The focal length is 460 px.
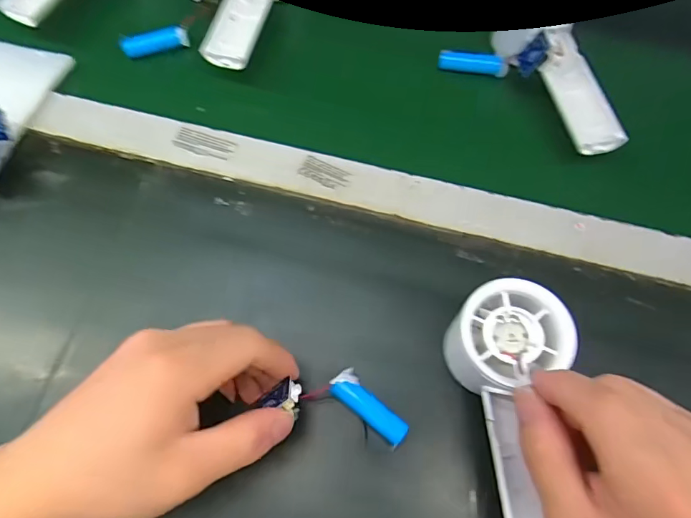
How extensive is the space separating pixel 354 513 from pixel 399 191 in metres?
0.22

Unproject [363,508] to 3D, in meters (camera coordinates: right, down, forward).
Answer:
(0.011, 0.158, 0.292)

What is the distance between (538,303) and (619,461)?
0.301 ft

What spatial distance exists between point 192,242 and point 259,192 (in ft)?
0.19

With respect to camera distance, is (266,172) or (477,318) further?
(266,172)

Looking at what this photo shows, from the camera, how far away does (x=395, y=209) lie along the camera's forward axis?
327 millimetres

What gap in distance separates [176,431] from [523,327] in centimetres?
17.9

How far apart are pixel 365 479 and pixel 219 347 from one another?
156mm

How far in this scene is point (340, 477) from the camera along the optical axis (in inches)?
11.92

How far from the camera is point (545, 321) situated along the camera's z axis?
0.799 feet

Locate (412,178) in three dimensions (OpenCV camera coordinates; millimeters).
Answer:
(49, -59, 335)

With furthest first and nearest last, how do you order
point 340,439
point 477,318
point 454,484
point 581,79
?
1. point 581,79
2. point 340,439
3. point 454,484
4. point 477,318

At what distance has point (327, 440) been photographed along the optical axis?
313 mm

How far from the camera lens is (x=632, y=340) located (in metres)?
0.49

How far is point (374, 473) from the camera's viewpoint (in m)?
0.30

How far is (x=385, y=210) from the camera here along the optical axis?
327mm

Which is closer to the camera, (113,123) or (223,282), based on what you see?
(223,282)

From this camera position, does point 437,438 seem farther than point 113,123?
No

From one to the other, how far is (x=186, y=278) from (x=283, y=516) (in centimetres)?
16.5

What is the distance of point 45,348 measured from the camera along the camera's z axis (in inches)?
11.43

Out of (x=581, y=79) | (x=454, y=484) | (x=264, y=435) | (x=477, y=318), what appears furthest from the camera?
(x=581, y=79)

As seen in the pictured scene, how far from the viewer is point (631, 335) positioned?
494mm

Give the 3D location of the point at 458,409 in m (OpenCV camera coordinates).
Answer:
(0.073, 0.098, 0.298)
